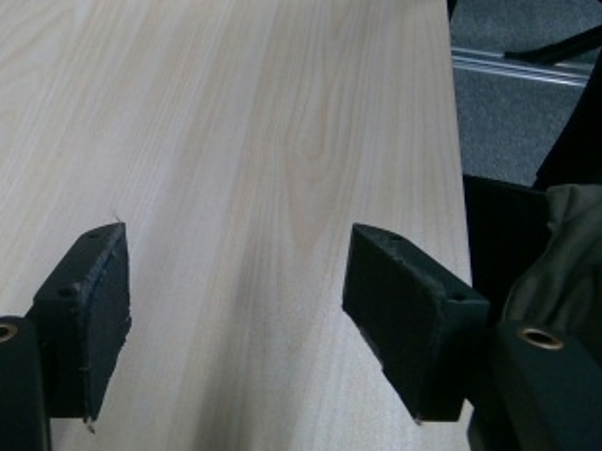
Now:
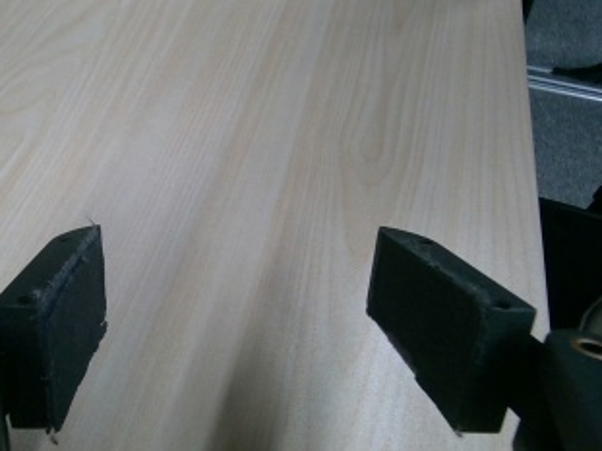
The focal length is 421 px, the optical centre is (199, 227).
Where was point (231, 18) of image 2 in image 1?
[180, 31]
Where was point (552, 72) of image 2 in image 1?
[504, 56]
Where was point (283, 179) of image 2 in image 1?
[233, 181]
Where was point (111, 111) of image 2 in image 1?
[69, 128]
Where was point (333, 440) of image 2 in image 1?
[285, 415]
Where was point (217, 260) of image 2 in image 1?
[175, 261]
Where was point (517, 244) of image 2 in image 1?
[445, 227]
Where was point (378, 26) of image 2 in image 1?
[317, 31]
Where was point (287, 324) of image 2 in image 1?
[241, 315]
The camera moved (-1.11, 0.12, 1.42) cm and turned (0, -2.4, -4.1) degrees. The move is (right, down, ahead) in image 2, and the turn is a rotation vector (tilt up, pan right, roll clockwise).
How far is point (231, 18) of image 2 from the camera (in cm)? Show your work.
In image 1: (180, 31)
Lens distortion: small
With the camera's turn undone = (180, 31) rotated by (0, 2.4, 4.1) degrees = (212, 31)
Shift in x = 212 - 231 = -19 px
Pixels from centre = 212 - 199 = 13 px
Depth = (focal length · move right - pixels from centre · move ahead) / shift = (421 · (-1.11) - 13 · 1.42) / (-19) = (-467.31 - 18.46) / (-19) = -485.77 / (-19) = 25.6 cm
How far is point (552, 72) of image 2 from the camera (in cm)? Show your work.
In image 1: (504, 56)
Lens distortion: small
With the camera's turn undone = (504, 56) rotated by (0, 2.4, 4.1) degrees = (544, 74)
Shift in x = 544 - 552 = -8 px, too small to triangulate
Estimated depth ≈ 119.6 cm
